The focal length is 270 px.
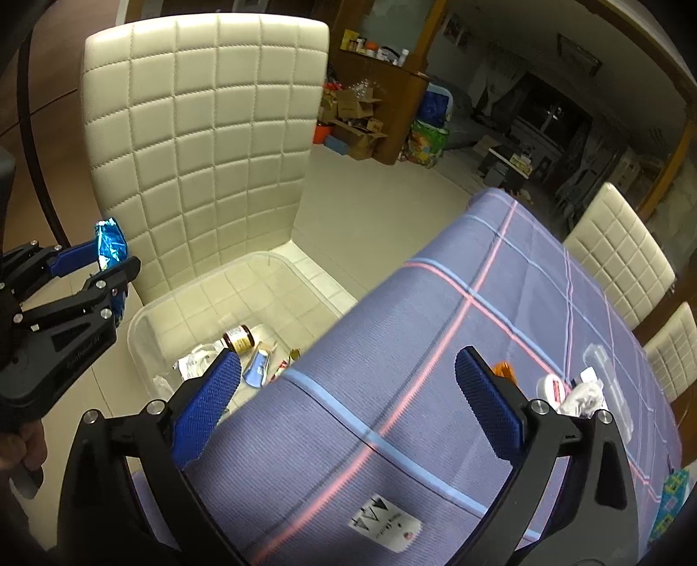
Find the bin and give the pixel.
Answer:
(209, 295)

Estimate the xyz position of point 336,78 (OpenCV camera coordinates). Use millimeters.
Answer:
(-106, -1798, 1916)

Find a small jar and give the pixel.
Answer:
(238, 338)

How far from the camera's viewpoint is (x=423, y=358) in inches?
7.27

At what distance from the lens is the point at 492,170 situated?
2666 millimetres

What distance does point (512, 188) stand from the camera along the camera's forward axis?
2697mm

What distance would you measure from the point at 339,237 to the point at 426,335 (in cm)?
125.9

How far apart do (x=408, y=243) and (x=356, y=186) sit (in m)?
0.585

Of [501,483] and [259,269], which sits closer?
[501,483]

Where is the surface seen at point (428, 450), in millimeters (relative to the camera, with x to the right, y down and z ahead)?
(51, 110, 141)

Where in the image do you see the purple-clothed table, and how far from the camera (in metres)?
[436,348], 0.193 metres

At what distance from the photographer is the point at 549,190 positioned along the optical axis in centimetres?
409.8

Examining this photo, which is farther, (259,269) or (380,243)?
(380,243)

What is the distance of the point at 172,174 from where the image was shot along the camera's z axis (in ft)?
0.998

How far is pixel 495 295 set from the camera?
0.257 metres

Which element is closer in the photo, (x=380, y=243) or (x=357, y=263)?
(x=357, y=263)

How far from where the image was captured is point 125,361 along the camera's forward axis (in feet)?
2.161

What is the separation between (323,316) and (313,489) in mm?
291

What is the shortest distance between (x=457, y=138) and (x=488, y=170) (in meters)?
0.657

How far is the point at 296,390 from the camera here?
0.151m
